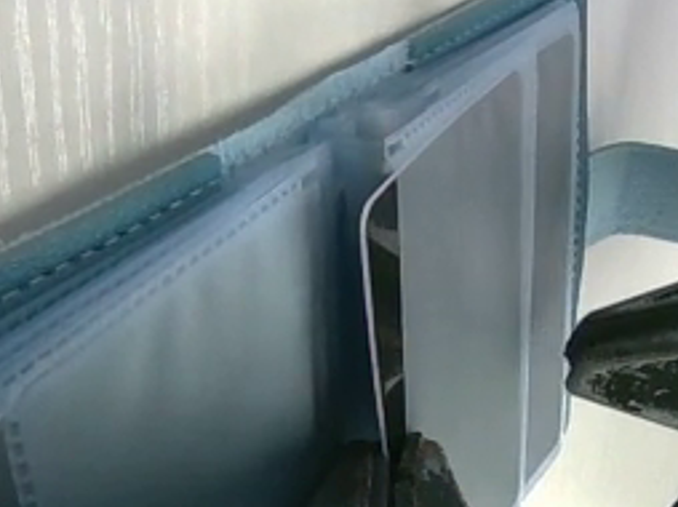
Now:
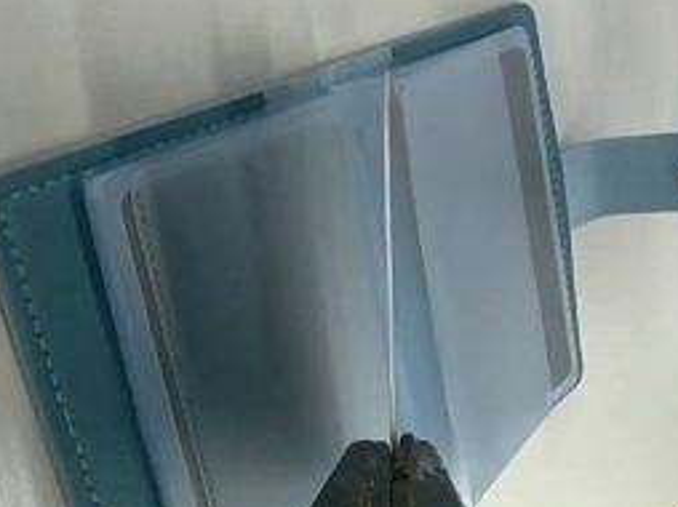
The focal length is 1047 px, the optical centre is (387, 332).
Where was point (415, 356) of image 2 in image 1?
hidden
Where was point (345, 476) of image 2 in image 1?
on the gripper
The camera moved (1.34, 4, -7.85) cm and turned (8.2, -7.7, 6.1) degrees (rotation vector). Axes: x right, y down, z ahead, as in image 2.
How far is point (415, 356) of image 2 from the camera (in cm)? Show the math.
Same point in image 1: hidden, so can't triangulate
Depth by eye ≈ 22.1 cm
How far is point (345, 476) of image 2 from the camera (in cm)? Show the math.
Same point in image 1: it moves with the camera, so can't triangulate
Depth by eye ≈ 12.7 cm
